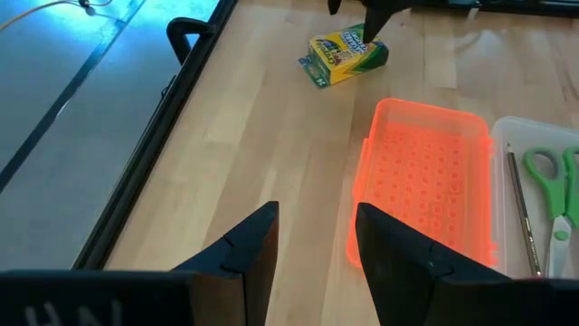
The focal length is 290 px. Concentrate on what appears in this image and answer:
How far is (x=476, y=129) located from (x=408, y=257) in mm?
361

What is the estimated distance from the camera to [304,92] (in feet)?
1.407

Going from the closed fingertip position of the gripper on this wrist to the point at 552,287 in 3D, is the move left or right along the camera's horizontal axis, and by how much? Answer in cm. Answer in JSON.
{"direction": "right", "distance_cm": 2.1}

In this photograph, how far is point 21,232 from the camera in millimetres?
1250

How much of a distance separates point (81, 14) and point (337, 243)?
2551 mm

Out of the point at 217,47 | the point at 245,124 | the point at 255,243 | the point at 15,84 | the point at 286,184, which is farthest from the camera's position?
the point at 15,84

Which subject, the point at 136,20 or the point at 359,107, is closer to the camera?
the point at 359,107

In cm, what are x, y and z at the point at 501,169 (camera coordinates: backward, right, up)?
(-34.1, 24.7, -0.4)

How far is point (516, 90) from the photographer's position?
41.3cm

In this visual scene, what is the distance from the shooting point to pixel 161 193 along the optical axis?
1.182 feet

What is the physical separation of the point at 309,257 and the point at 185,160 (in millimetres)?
202

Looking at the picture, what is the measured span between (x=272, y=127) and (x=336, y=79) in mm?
119

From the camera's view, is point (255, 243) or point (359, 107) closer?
point (255, 243)

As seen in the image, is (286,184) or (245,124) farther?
(245,124)

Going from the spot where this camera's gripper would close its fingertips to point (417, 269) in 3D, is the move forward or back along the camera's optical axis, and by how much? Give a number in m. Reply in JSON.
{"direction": "back", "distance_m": 0.046}

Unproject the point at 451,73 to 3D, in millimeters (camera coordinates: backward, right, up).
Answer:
(-434, 239, 138)

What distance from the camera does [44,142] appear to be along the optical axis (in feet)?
4.885

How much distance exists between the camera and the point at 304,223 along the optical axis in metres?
0.334

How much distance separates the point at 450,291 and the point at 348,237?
0.271m

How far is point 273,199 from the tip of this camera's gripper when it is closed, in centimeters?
24.4

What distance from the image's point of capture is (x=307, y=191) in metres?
0.352

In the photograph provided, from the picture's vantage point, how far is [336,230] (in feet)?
1.076

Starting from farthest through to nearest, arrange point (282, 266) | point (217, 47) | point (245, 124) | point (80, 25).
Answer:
point (80, 25) > point (217, 47) > point (245, 124) > point (282, 266)

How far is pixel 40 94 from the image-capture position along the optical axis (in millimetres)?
1663

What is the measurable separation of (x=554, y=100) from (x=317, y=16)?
37.8cm

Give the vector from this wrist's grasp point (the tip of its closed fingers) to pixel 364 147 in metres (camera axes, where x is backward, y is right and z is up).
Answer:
(-0.231, 0.073, 0.041)

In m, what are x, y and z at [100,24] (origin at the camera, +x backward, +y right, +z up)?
(-1.954, -1.292, 0.951)
